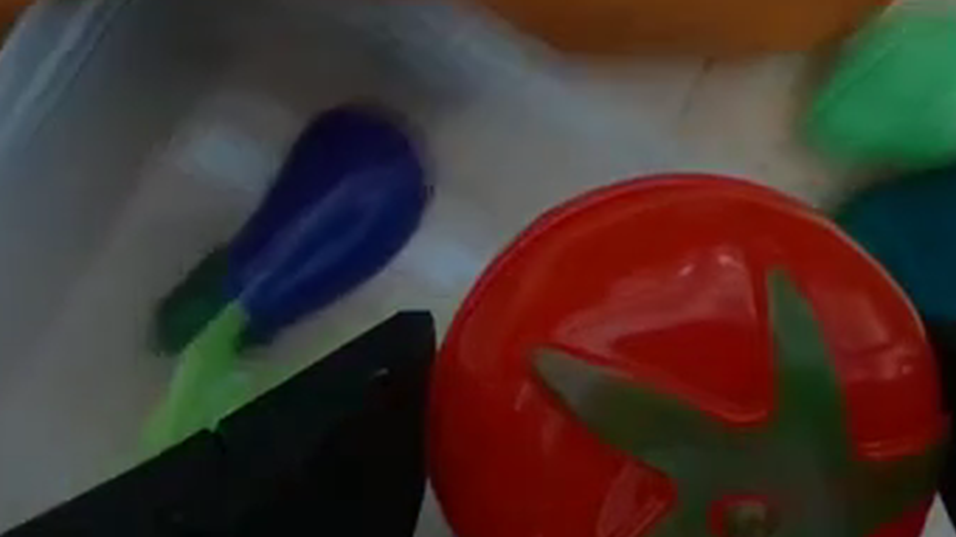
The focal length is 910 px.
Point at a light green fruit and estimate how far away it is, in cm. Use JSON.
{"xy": [909, 108], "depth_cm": 27.3}
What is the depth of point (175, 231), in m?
0.22
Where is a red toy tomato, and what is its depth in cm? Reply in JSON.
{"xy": [690, 417], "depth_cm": 8.0}
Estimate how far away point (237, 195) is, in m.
0.22
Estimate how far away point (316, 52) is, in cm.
23.2
